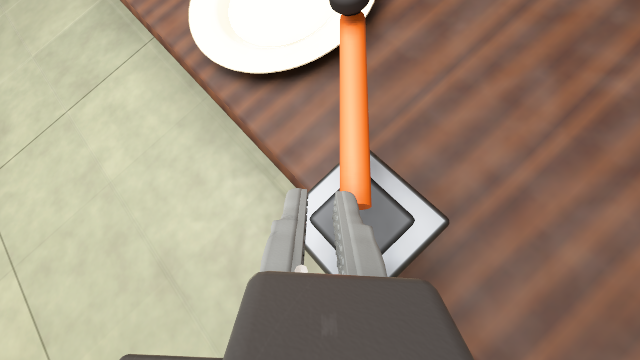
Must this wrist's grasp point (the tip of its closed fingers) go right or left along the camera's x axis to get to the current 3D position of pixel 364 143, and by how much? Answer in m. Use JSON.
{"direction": "right", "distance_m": 0.029}

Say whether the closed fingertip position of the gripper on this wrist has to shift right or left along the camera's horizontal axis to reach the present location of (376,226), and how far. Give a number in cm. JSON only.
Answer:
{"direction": "right", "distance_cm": 4.2}

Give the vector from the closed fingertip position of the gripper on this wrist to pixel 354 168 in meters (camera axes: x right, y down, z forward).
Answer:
(0.021, -0.020, 0.017)

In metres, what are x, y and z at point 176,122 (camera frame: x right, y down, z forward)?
(-0.664, -0.266, 1.378)

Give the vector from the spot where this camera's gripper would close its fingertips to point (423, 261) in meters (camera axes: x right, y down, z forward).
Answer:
(0.095, 0.062, 0.107)

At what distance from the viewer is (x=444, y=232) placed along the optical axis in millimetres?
279

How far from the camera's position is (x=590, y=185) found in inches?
10.53

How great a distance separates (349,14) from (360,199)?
0.133m

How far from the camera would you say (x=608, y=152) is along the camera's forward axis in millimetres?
273

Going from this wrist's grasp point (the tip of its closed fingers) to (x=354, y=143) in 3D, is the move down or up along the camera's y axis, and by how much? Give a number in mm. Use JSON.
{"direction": "up", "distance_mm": 37}

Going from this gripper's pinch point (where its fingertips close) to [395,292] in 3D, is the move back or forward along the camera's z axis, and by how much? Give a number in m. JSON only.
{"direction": "back", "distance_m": 0.122}

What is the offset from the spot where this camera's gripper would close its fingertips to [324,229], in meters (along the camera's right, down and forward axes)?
(0.003, 0.025, 0.063)

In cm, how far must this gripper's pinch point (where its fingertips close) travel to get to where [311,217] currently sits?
7.2

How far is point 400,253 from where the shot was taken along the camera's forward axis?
21.7 centimetres

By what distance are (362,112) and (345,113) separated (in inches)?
0.45

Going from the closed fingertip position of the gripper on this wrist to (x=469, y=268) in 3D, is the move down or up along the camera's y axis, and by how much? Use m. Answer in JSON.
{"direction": "down", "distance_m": 0.066}

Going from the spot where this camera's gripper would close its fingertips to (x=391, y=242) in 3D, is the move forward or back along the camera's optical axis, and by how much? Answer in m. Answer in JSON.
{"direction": "forward", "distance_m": 0.051}

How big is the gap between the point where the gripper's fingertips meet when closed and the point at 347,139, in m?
0.050

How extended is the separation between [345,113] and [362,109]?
0.46 inches

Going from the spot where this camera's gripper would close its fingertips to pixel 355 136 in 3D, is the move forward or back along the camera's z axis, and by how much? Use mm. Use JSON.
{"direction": "forward", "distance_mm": 24}
